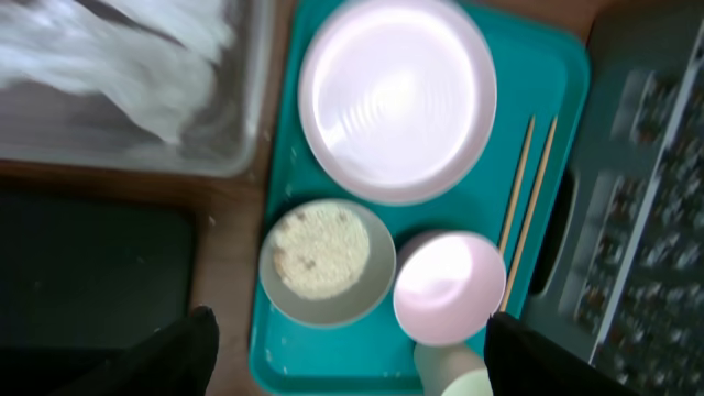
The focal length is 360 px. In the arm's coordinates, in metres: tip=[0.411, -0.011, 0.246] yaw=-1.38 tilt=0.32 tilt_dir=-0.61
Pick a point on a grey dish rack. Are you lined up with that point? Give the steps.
Grey dish rack: pixel (614, 304)
Spot straight below the gripper: (289, 173)
Error right in the image ≈ 0.289 m
Error up in the image ≈ -0.114 m
Image right, in the arm's axes = (cos(yaw), sin(yaw)) = (cos(-1.38), sin(-1.38)) = (0.190, -0.982)
Image up, in the arm's axes = (-sin(yaw), cos(yaw)) = (0.982, 0.190)
Move = error right × image right + error up × image up = 0.289 × (0.190, -0.982) + (-0.114) × (0.982, 0.190) = (-0.057, -0.305) m
Goal = tip + move = (0.411, -0.011) + (-0.057, -0.305) = (0.354, -0.316) m
Length of the move = √((-0.057)² + (-0.305)²) = 0.310 m
Lined up (within 0.02 m)? 0.310 ≥ 0.02, so no
